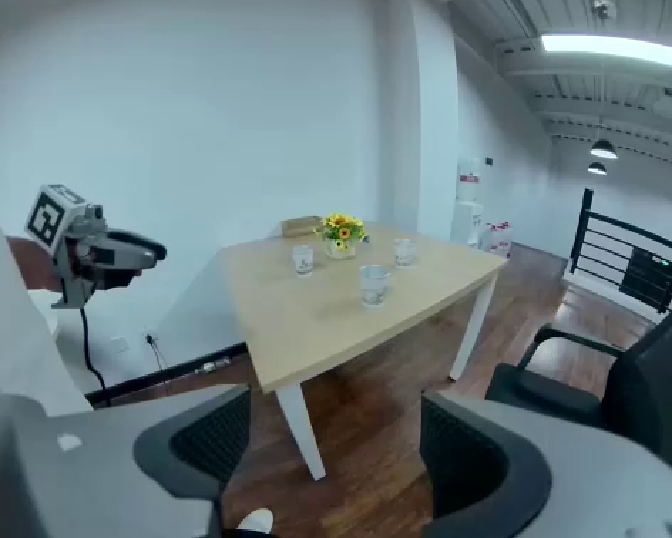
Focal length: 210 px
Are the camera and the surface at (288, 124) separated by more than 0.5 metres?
yes

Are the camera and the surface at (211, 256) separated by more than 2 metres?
no

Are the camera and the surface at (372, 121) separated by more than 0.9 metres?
yes

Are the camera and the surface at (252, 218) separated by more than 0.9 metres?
yes

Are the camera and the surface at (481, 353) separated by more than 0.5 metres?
yes

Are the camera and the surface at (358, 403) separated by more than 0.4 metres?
yes

